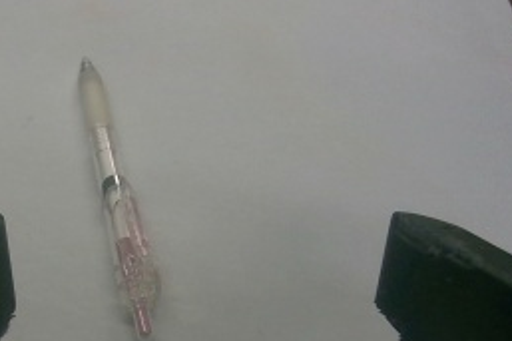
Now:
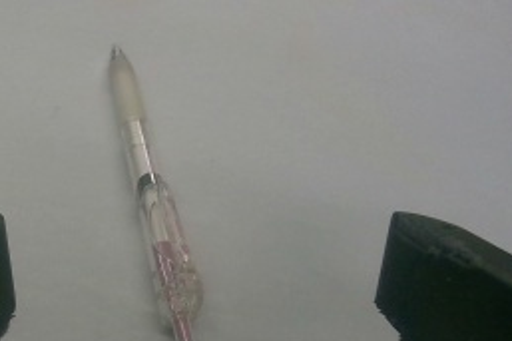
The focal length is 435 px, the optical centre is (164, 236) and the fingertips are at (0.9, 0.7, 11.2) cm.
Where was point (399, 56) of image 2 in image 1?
[360, 60]
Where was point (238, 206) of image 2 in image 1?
[198, 204]
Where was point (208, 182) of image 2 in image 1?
[170, 182]
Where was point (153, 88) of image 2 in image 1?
[120, 96]
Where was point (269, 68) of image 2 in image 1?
[234, 74]
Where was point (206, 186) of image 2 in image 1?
[168, 186]
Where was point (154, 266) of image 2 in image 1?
[116, 261]
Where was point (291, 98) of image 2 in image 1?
[255, 102]
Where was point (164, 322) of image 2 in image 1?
[125, 311]
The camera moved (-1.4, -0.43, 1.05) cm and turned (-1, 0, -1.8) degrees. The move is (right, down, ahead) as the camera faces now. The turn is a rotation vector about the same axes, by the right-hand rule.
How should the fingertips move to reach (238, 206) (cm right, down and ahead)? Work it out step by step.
Match in image 1: (198, 204)
Lens distortion: small
Corrected for the turn = (198, 204) rotated by (1, 0, 1.8) degrees = (199, 197)
Parallax in x = 199 - 238 = -39 px
Pixels from centre = 199 - 164 = 35 px
Depth = (focal length · move right - pixels from centre · move ahead) / parallax = (435 · (-1.4) - 35 · 1.05) / (-39) = (-609 - 36.75) / (-39) = -645.75 / (-39) = 16.6 cm
Right of the camera = (x - centre x) · depth / focal length = (238 - 164) · 16.6 / 435 = 2.8 cm
Down from the camera = (y - centre y) · depth / focal length = (206 - 236) · 16.6 / 435 = -1.1 cm
Offset = (right, down, depth) - fingertips = (2.8, -1.1, 16.6) - (0.9, 0.7, 11.2) = (1.9, -1.8, 5.4) cm
Would the fingertips close on that exact spot? no
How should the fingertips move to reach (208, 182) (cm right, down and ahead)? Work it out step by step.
Match in image 1: (170, 182)
Lens distortion: small
Corrected for the turn = (170, 182) rotated by (1, 0, 1.8) degrees = (172, 174)
Parallax in x = 172 - 208 = -36 px
Pixels from centre = 172 - 164 = 8 px
Depth = (focal length · move right - pixels from centre · move ahead) / parallax = (435 · (-1.4) - 8 · 1.05) / (-36) = (-609 - 8.4) / (-36) = -617.4 / (-36) = 17.1 cm
Right of the camera = (x - centre x) · depth / focal length = (208 - 164) · 17.1 / 435 = 1.7 cm
Down from the camera = (y - centre y) · depth / focal length = (182 - 236) · 17.1 / 435 = -2.1 cm
Offset = (right, down, depth) - fingertips = (1.7, -2.1, 17.1) - (0.9, 0.7, 11.2) = (0.8, -2.8, 5.9) cm
Would the fingertips close on that exact spot? no
